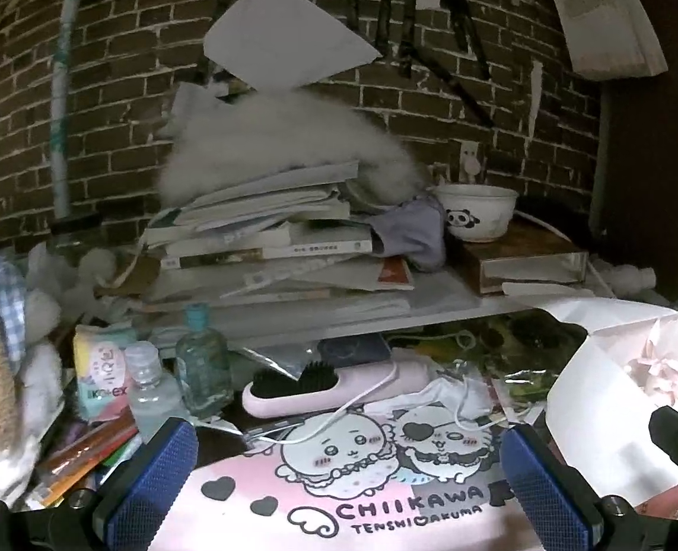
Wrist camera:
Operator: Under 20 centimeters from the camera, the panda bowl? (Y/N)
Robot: N.
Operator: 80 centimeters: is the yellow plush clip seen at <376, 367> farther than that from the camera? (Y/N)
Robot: I can't spot any yellow plush clip.
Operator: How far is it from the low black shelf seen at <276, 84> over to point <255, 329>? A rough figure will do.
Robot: I can't find the low black shelf in this picture.
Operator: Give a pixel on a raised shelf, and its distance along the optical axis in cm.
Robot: <405, 301>, 38 centimeters
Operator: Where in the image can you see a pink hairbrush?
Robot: <334, 387>
